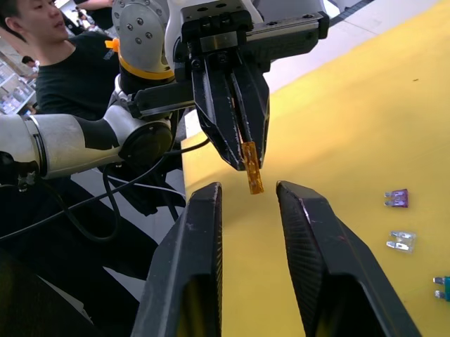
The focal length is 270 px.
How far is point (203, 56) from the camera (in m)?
0.144
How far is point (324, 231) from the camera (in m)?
0.066
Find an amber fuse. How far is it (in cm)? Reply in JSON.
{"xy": [251, 167], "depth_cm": 10.1}
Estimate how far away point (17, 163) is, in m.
0.243
